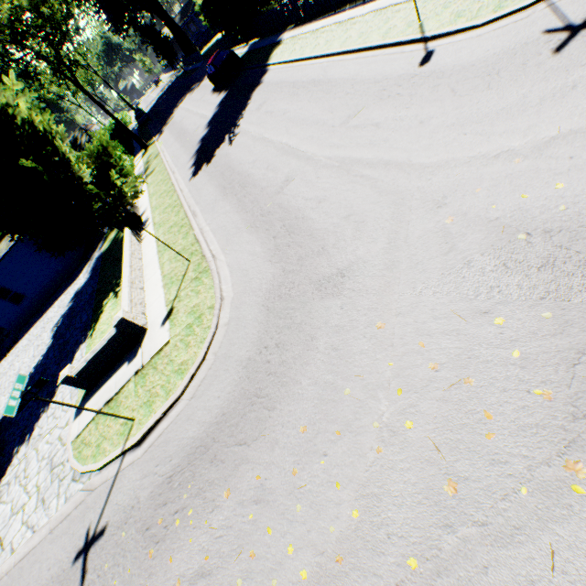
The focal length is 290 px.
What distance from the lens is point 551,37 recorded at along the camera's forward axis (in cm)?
557

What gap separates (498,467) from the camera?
9.92 ft

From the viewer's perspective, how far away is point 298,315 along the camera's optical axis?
18.9 ft

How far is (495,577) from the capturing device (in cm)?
267

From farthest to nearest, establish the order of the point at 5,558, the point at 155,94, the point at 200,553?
the point at 155,94, the point at 5,558, the point at 200,553

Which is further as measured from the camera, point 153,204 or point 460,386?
point 153,204

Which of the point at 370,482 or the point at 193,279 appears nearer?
the point at 370,482

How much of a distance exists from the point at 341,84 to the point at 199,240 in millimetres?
7349

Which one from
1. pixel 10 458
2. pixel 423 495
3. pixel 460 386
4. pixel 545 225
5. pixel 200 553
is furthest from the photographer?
pixel 10 458

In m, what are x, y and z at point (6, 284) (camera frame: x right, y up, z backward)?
(-19.42, 0.59, -19.89)

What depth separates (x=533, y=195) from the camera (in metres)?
4.25

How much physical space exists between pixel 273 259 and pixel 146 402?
466 cm

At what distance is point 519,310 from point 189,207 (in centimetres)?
1278

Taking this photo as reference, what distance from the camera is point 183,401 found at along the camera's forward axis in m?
6.48

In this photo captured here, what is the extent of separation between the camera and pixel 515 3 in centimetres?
661

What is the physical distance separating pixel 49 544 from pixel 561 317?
10.7 m

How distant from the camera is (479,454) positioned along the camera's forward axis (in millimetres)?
3160

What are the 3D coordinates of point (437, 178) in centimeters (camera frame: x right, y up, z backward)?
(269, 214, -547)

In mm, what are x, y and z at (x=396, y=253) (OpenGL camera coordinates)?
(1822, 698, -5137)

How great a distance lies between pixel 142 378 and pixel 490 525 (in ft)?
25.5

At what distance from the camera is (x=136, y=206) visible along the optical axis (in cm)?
1822

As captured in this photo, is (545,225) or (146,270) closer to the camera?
(545,225)

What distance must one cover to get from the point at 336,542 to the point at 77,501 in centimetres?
683
